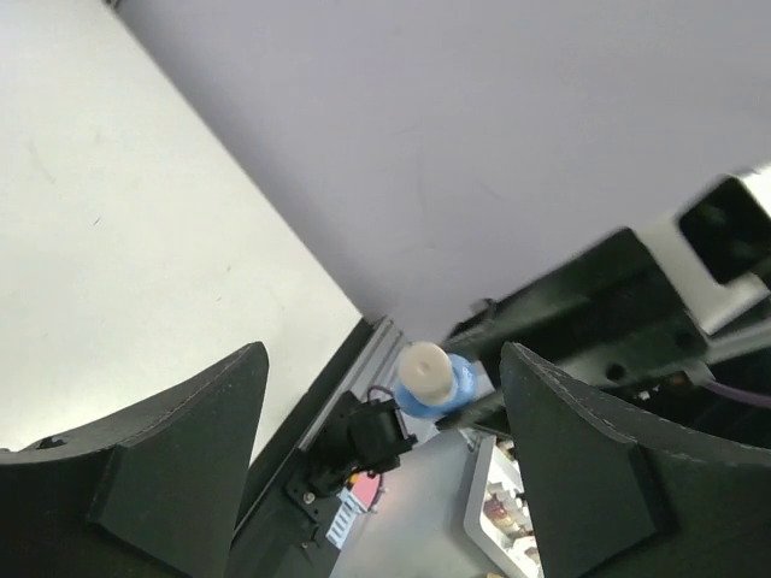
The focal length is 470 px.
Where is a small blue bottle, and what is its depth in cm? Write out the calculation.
Location: (437, 379)
Edges: (397, 376), (475, 387)
Span in pixels = sqrt((475 - 397)**2 + (387 - 376)**2) = 79 px
Physical span ~ 3.1 cm
Depth = focal length * physical span / span in pixels = 470 * 3.1 / 79 = 18.4 cm
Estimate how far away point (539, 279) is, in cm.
23.1
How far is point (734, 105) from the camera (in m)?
0.555
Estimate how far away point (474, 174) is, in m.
0.710
